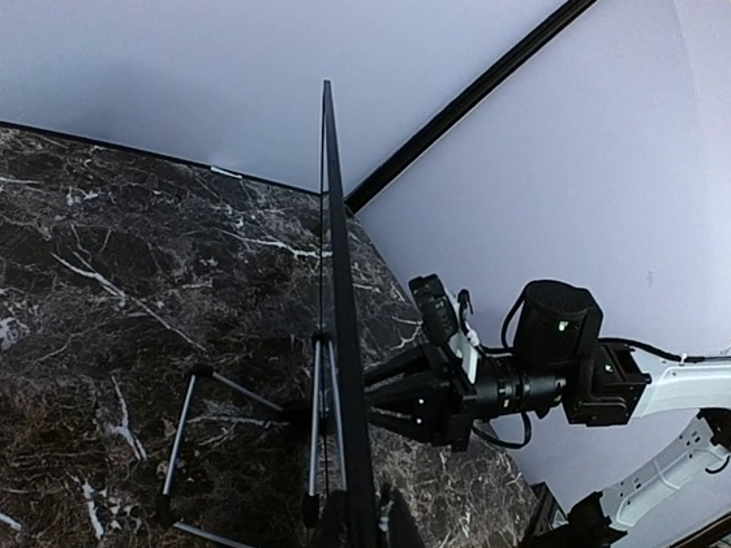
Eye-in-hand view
Input: What's the straight distance from point (494, 185) over to point (567, 544) (cm)? Roughly is fine. Reply in plain English.
Output: distance from point (494, 185) to point (567, 544) is roughly 66 centimeters
Input: I'd like the distance from the camera to point (299, 270). [cm] Roughly is fine. Reply in plain English.
Output: From where the picture was taken, point (299, 270) is about 62 centimeters away.
Input: Looking at this photo, what's the depth of point (567, 544) (cm)? Roughly is fine. Reply in plain English.
Output: The camera is separated from point (567, 544) by 53 centimeters.
Input: Depth to point (159, 471), please. [cm] Roughly is fine. Reply in plain English.
Output: The distance from the camera to point (159, 471) is 29 centimeters.
Input: Report the depth value at point (626, 331). [cm] Roughly is fine. Reply in plain English.
Output: From where the picture was taken, point (626, 331) is about 73 centimeters away.
